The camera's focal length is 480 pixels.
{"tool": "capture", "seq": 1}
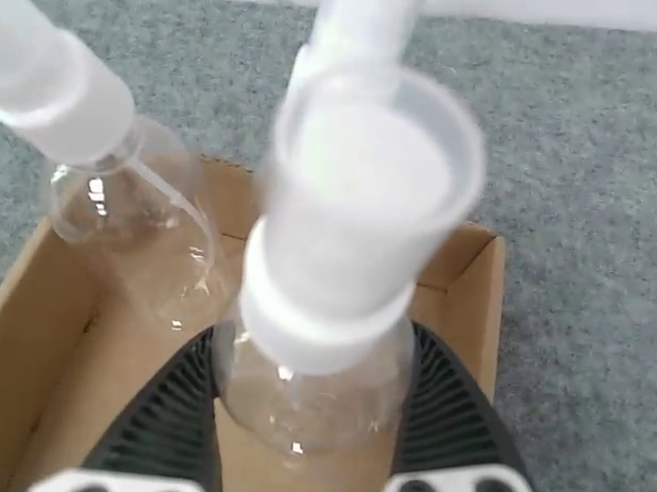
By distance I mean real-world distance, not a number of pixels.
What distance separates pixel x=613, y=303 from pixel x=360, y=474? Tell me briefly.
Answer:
Straight-line distance, pixel x=613, y=303 to pixel x=360, y=474: 18.4 centimeters.
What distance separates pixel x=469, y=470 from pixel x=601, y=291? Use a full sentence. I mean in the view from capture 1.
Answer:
Measured in 3D, the distance from pixel x=469, y=470 to pixel x=601, y=291 is 25.7 centimeters.
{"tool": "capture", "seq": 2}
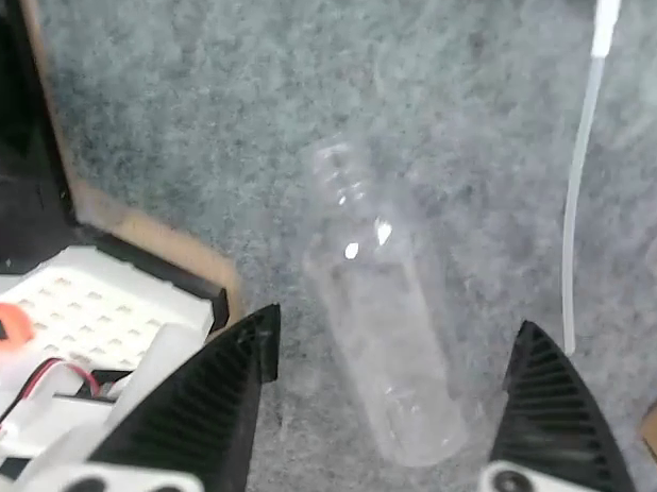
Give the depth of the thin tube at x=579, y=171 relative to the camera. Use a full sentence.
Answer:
From the lens, the thin tube at x=579, y=171 is about 15.8 centimeters away.
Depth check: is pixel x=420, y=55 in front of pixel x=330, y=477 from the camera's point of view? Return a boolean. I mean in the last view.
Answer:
true
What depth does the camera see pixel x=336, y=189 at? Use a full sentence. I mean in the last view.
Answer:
From where the picture was taken, pixel x=336, y=189 is about 16.3 centimeters away.
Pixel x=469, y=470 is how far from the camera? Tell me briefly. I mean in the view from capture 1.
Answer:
The camera sees pixel x=469, y=470 at a depth of 7.9 centimeters.
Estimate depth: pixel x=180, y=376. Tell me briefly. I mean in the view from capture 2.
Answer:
Measured from the camera, pixel x=180, y=376 is 10.1 centimeters away.
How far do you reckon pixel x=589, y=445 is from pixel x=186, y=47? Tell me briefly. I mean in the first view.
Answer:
The distance separating pixel x=589, y=445 and pixel x=186, y=47 is roughly 37.7 centimeters.
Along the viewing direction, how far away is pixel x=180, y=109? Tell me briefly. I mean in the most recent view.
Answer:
From the lens, pixel x=180, y=109 is about 15.3 centimeters away.
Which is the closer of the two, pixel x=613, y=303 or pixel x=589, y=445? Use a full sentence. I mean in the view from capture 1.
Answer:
In the comparison between pixel x=613, y=303 and pixel x=589, y=445, the closer to the camera is pixel x=589, y=445.
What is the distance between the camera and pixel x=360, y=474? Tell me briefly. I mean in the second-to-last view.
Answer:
Pixel x=360, y=474 lies at roughly 22.8 centimeters from the camera.
